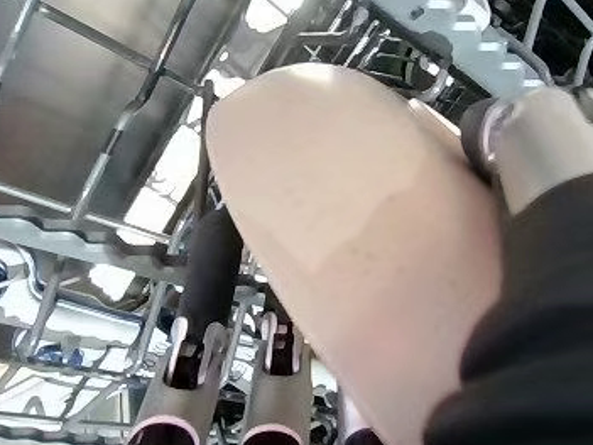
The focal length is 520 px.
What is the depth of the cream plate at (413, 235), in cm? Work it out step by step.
Real span ≈ 3.7 cm
Opposite edges: (288, 314), (486, 190)
Span in pixels = √((486 − 288)² + (314 − 190)²) = 234 px
Distance = focal length × real span / span in pixels = 520 × 3.7 / 234 = 8.2 cm
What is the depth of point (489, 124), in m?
0.083
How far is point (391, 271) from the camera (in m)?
0.075
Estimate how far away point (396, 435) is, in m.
0.067
